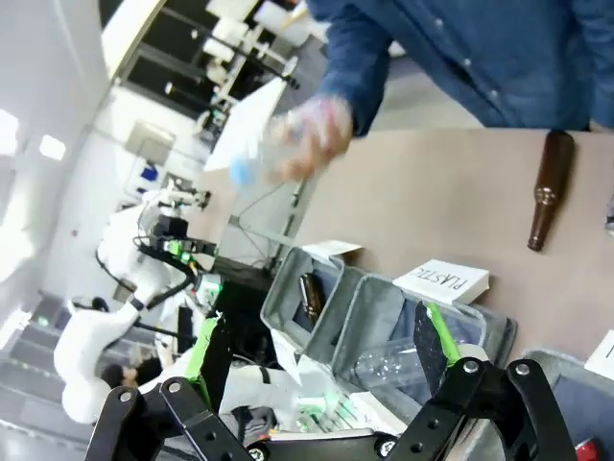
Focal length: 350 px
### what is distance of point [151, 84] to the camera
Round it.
199in

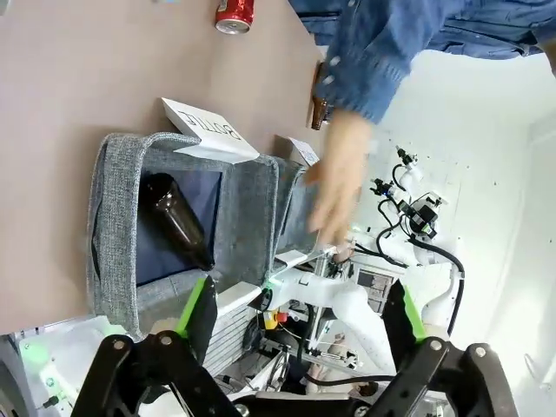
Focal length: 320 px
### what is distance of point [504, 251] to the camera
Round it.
114in

